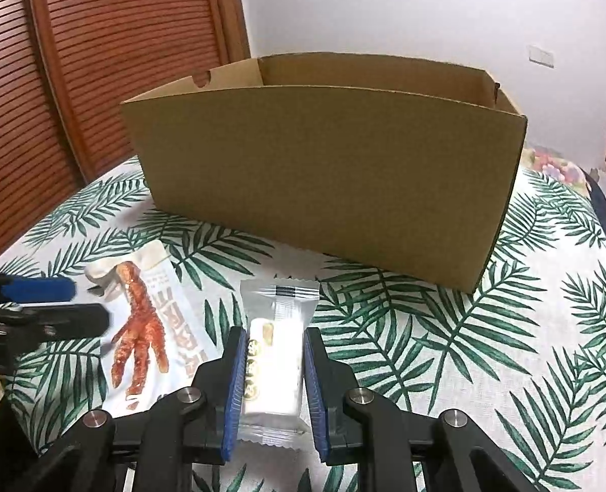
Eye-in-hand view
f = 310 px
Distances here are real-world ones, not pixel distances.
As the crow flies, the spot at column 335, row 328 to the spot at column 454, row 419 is 4.7 inches.
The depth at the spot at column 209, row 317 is 7.6 inches.
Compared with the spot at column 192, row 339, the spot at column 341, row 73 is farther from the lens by 6.9 inches.
